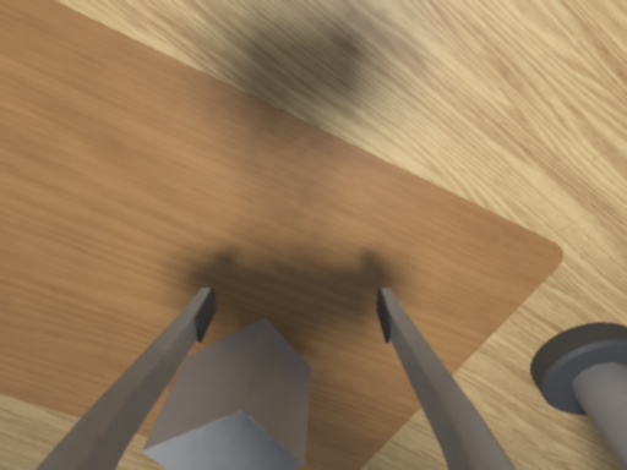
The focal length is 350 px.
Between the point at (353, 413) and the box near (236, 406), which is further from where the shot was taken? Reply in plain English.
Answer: For the box near (236, 406) versus the point at (353, 413), the deeper object is the point at (353, 413).
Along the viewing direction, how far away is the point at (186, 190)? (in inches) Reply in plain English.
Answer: The point at (186, 190) is at a depth of 9.6 inches.
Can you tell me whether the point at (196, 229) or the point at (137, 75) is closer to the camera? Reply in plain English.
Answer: Measured from the camera, the closer of the point at (196, 229) and the point at (137, 75) is the point at (137, 75).
